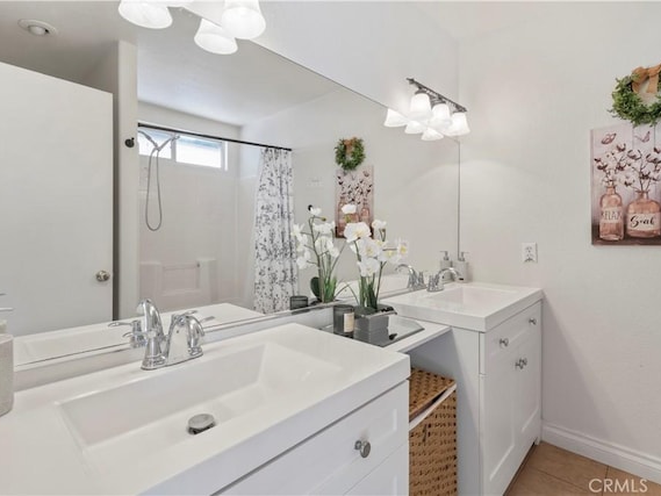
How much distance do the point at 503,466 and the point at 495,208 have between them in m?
1.40

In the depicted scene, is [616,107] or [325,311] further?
[616,107]

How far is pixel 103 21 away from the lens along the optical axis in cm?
91

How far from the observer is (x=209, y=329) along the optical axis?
43.3 inches

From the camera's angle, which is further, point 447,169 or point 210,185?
point 447,169

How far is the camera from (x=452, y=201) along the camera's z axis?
7.62 feet

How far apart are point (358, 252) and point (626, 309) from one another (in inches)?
58.4

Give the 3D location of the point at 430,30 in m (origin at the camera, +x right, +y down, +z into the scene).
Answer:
(0.60, -1.31, 2.13)

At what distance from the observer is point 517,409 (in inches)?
66.5

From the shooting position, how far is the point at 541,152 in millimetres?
2041

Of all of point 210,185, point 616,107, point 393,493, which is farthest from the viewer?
point 616,107

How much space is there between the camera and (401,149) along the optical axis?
2.05 meters

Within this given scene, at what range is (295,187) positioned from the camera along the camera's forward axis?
4.68 ft

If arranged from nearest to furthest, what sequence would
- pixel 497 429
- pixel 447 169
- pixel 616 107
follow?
1. pixel 497 429
2. pixel 616 107
3. pixel 447 169

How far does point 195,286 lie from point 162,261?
0.14 metres

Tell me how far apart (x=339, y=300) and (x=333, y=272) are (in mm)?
151

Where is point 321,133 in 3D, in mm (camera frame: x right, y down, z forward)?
(-45, -513, 1549)

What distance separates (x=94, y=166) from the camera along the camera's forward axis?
0.87 metres

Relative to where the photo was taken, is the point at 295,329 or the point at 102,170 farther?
the point at 295,329

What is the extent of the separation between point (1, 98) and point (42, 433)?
704 mm

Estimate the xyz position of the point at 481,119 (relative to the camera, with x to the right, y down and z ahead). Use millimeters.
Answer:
(957, -823, 2267)

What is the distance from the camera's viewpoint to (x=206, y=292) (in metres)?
1.13

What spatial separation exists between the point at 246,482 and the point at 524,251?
2023mm
